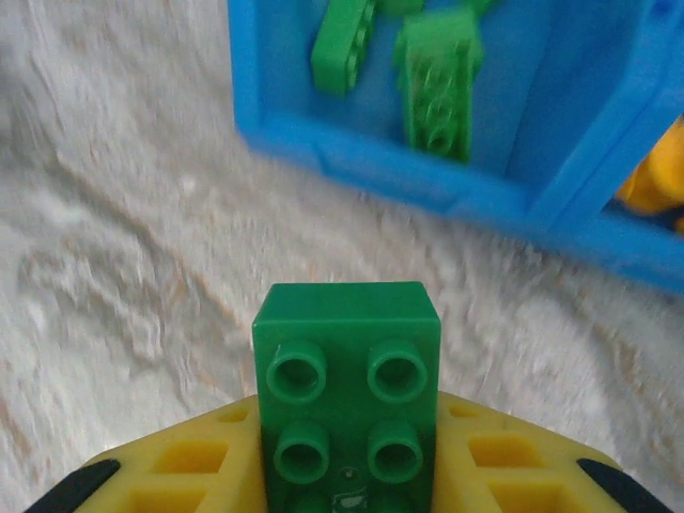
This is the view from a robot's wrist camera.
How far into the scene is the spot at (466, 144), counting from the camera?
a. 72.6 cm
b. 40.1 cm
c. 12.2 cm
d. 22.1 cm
d. 22.1 cm
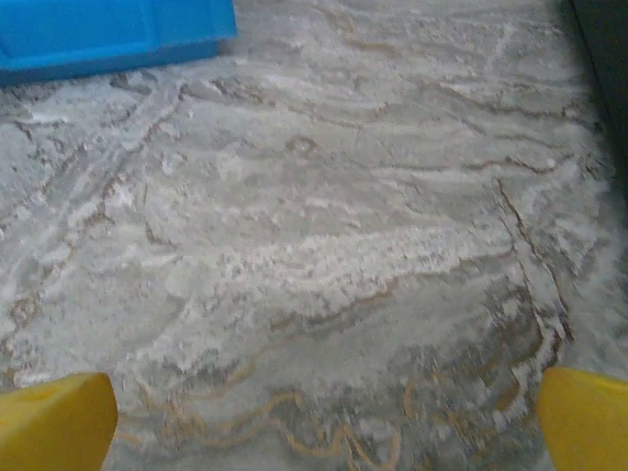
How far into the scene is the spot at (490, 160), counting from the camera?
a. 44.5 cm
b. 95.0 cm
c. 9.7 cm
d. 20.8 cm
d. 20.8 cm
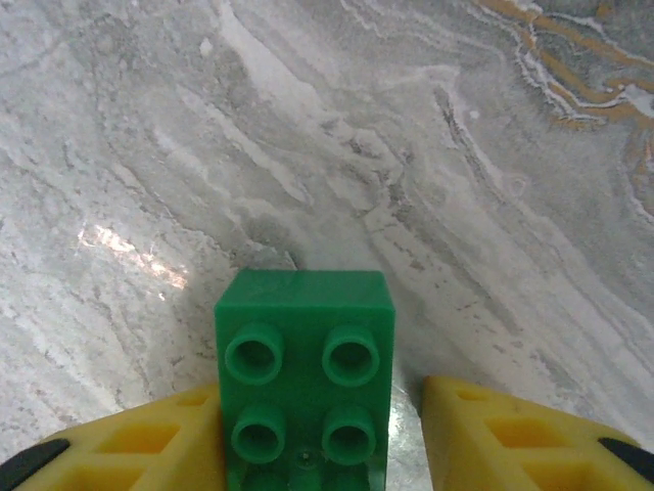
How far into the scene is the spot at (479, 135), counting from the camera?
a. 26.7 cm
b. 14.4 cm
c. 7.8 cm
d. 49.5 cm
c. 7.8 cm
